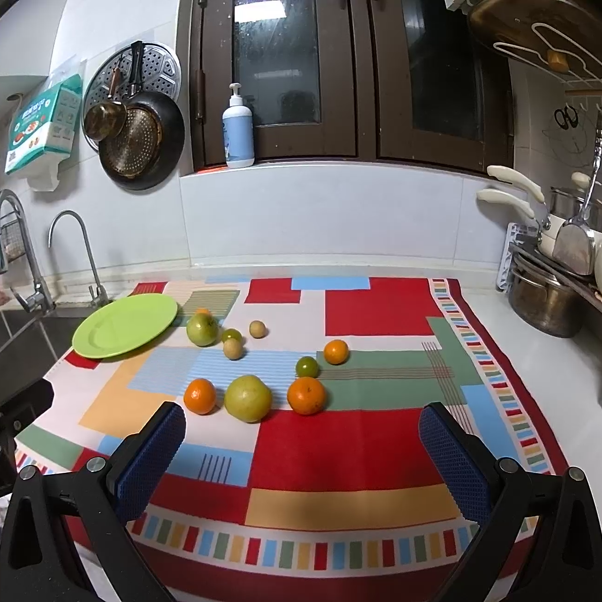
- For an observer opposite the camera and looking at it, does the orange at (306, 396) appear to the left of the large green fruit at (201, 327)?
- Yes
- In image coordinates where x increases rightward, what sign, negative or positive, does the horizontal displacement from the large green fruit at (201, 327) to the orange at (306, 396) have?
- Positive
